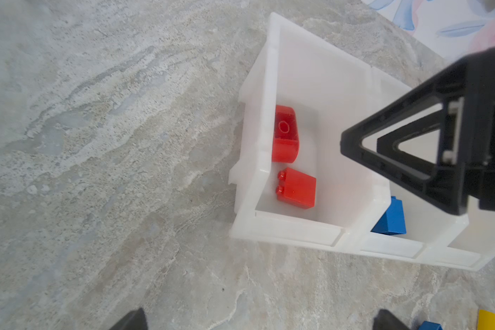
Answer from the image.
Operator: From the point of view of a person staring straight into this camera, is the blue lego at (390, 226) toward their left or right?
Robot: Left
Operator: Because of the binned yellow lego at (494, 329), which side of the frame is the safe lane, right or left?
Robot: Left
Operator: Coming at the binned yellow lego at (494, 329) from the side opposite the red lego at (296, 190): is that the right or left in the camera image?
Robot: Right
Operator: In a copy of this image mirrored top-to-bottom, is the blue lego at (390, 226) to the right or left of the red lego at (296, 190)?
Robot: Right
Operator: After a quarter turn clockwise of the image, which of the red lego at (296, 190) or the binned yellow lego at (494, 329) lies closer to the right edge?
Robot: The red lego
